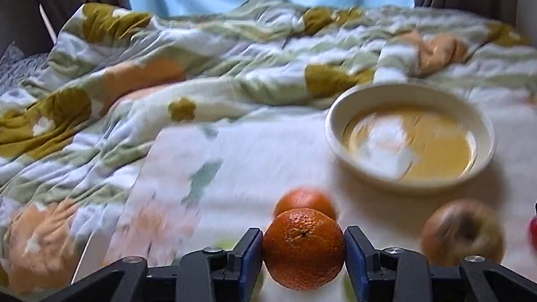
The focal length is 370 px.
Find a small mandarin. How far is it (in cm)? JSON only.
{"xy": [304, 249], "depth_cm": 13.1}
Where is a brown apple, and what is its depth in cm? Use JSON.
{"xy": [464, 238], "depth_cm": 25.5}
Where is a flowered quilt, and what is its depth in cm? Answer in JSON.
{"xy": [107, 115], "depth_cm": 84.6}
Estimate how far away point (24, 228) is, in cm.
58.3
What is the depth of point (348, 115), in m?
0.449
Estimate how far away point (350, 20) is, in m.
1.157
